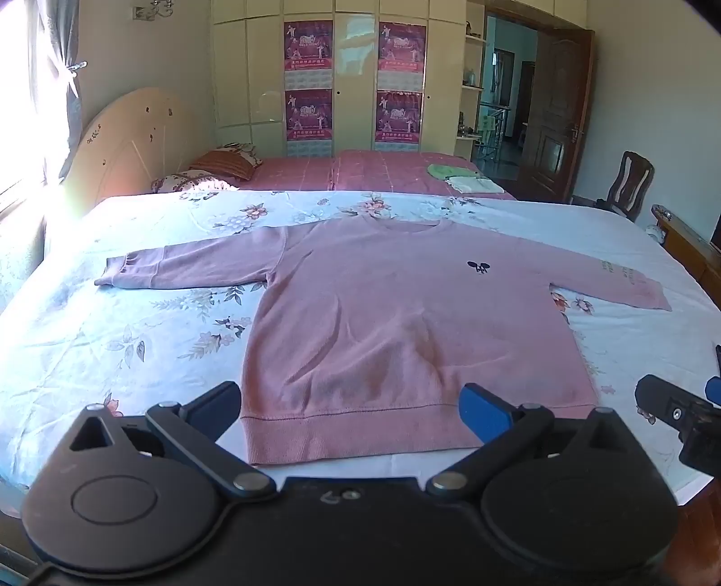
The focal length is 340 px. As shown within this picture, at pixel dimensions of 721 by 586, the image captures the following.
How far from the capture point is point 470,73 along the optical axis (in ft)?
8.150

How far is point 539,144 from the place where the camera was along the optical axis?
117.57 inches

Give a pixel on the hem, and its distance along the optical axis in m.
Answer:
(360, 432), 0.348 m

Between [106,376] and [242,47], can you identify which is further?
[242,47]

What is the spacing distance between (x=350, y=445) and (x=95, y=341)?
1.434ft

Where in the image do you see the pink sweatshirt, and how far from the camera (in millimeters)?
(406,316), 490 millimeters

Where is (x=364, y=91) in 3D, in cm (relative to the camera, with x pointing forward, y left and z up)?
(237.2, -9.5, 177.0)

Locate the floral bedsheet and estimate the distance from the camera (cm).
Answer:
[135, 343], 43.5 cm

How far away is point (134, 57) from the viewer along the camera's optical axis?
43.32 inches

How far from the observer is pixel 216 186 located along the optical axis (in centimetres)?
159.0

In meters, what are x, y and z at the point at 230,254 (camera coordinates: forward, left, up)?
(0.633, 0.244, 0.103)

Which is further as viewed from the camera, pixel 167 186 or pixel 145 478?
pixel 167 186

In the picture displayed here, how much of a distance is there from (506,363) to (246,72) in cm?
287.3

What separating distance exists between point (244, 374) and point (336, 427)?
13.5 centimetres

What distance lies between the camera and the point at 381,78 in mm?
2299

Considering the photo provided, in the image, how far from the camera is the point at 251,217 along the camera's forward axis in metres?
0.758

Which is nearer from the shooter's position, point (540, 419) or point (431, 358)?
point (540, 419)

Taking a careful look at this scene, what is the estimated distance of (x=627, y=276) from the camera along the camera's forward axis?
1.977ft

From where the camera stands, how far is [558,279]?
588 millimetres

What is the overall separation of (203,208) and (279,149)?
2.170 meters
